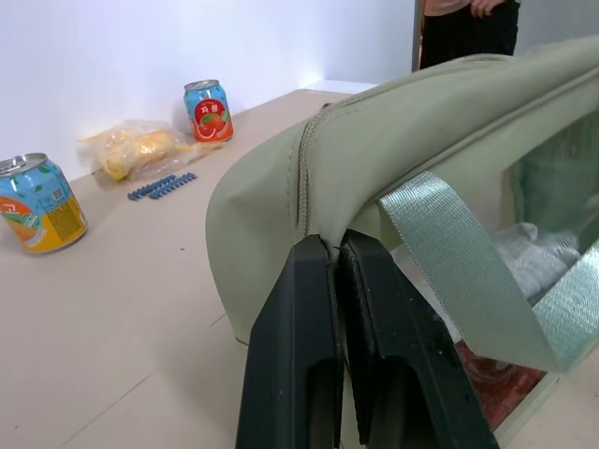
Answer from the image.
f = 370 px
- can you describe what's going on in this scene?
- a black gripper is holding the edge of a pale green zippered bag on a light-coloured table. there are a couple of colourful drink cans, something yellowish in clear plastic and some small dark blue pieces further back. part of a person in dark bottoms is visible in the background.
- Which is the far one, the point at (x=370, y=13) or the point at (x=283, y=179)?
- The point at (x=370, y=13).
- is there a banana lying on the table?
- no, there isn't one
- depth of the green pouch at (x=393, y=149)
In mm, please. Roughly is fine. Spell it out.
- One hundred four millimetres.
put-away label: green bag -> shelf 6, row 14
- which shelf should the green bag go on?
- shelf 6
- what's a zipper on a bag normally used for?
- opening and closing the bag
